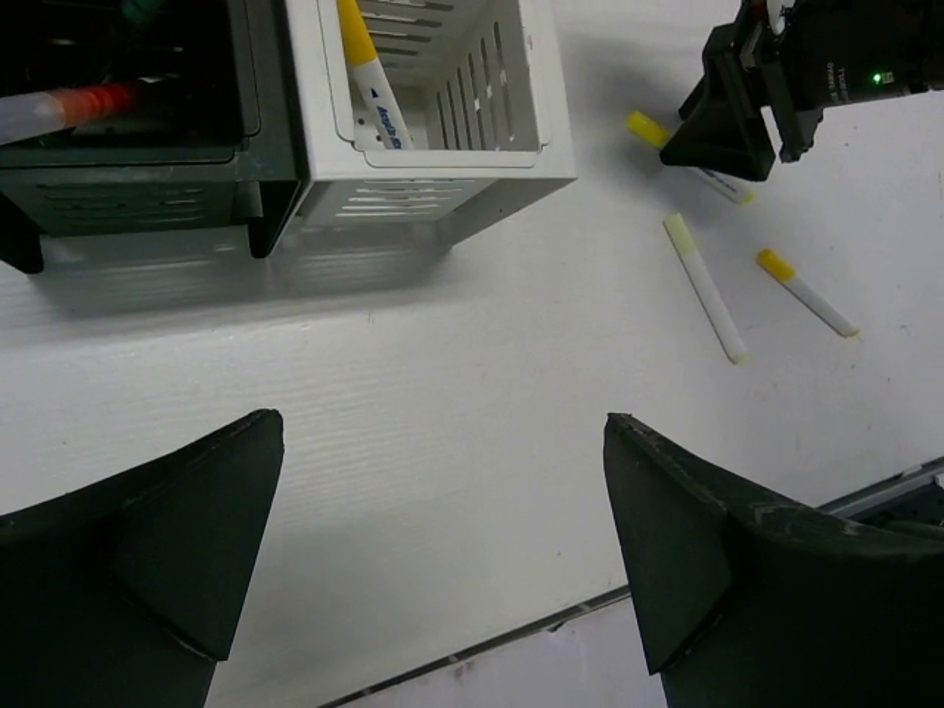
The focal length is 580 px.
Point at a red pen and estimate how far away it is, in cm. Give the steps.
Pixel: (67, 108)
Edges: (64, 89), (72, 126)
Size in pixels = √((72 − 64)² + (126 − 89)²) = 38 px
Actual size ≈ 1.1 cm
Depth = focal length × actual size / size in pixels = 580 × 1.1 / 38 = 16.8 cm
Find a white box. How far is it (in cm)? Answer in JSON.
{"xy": [443, 192], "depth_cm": 26.4}
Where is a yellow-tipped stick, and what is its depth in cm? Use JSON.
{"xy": [362, 59], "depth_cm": 23.3}
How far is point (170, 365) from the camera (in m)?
0.29
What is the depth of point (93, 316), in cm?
27.3
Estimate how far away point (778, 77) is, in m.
0.30
